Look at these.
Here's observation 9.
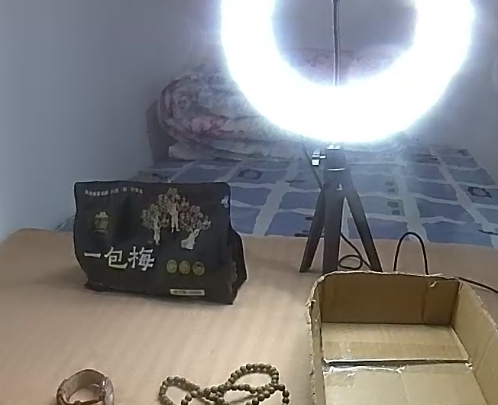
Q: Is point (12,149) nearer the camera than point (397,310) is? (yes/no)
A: no
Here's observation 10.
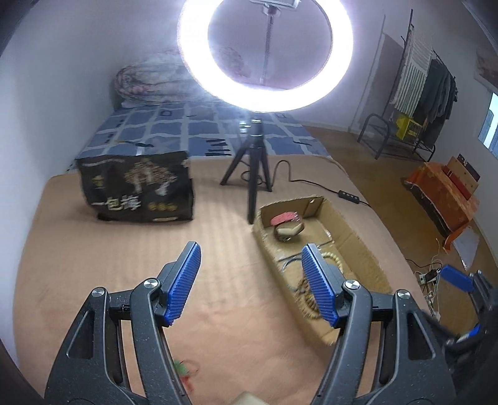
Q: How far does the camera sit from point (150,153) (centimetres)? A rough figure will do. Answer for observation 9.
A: 143
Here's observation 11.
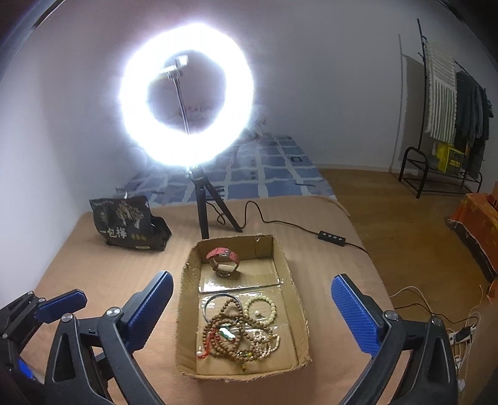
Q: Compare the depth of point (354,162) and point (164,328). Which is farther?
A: point (354,162)
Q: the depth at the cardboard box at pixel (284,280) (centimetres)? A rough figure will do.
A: 32
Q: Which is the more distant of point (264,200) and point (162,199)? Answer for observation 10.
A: point (264,200)
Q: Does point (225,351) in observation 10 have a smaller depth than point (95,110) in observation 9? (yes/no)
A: yes
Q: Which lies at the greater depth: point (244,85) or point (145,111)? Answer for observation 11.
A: point (145,111)
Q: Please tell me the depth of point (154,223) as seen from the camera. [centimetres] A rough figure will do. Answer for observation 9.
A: 59
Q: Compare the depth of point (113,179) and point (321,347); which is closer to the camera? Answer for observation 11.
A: point (321,347)
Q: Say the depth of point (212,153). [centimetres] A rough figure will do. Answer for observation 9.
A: 138
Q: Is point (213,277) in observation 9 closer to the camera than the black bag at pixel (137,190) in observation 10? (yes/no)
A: no
